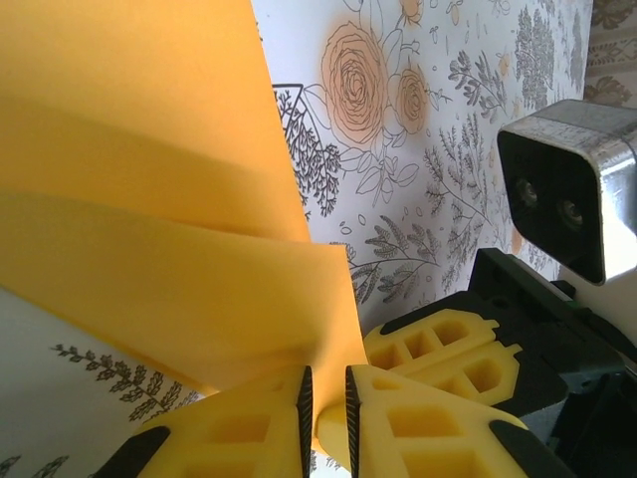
[INFO] the paper at x=149, y=199 or the point at x=355, y=267 nearer camera: The paper at x=149, y=199
[INFO] sensor-to-point at x=466, y=111 distance: 0.214 m
[INFO] farther-by the point at x=497, y=113 vs the point at x=608, y=383: 0.149 m
[INFO] the point at x=481, y=167 camera depth: 0.242 m
